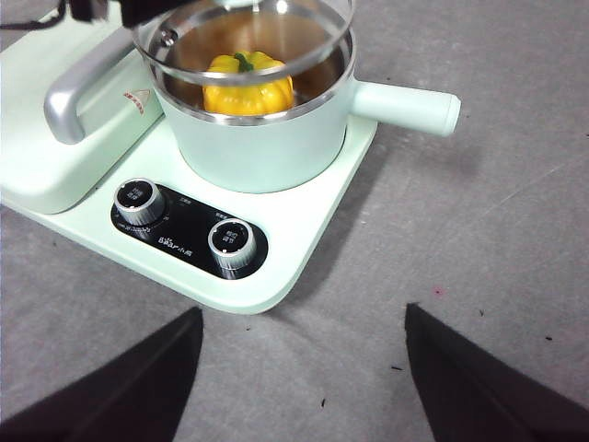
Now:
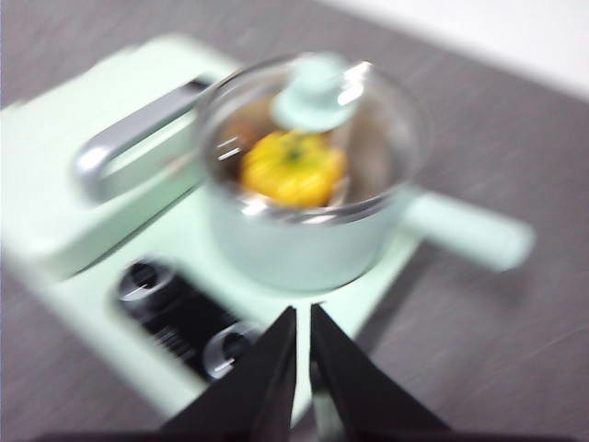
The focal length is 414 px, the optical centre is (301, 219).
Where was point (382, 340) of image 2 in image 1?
[356, 223]
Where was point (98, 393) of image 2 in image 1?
[119, 307]
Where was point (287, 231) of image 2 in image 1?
[251, 131]
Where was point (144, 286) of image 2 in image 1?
[137, 205]
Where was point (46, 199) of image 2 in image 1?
[30, 146]
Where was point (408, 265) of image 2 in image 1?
[372, 158]
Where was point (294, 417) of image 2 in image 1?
[286, 286]
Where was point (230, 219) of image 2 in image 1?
[198, 132]
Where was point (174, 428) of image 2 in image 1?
on the gripper
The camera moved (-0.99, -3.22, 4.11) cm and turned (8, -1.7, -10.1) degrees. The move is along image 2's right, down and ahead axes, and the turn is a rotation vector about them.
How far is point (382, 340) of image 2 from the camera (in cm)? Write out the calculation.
Match in image 1: (356, 223)
Lens distortion: small
Corrected for the turn = (356, 223) rotated by (-8, 1.7, 10.1) degrees = (363, 292)
Parallax in y = 292 - 340 = -48 px
Pixels from centre = 292 - 219 = 73 px
Depth = (focal length * move down - pixels from centre * move ahead) / parallax = (414 * (-3.22) - 73 * 4.11) / (-48) = (-1333.08 - 300.03) / (-48) = -1633.11 / (-48) = 34.0 cm
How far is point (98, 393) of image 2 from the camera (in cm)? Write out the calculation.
Match in image 1: (119, 307)
Lens distortion: small
Corrected for the turn = (119, 307) rotated by (-8, 1.7, 10.1) degrees = (109, 334)
Parallax in y = 334 - 393 = -59 px
Pixels from centre = 334 - 219 = 115 px
Depth = (focal length * move down - pixels from centre * move ahead) / parallax = (414 * (-3.22) - 115 * 4.11) / (-59) = (-1333.08 - 472.65) / (-59) = -1805.73 / (-59) = 30.6 cm
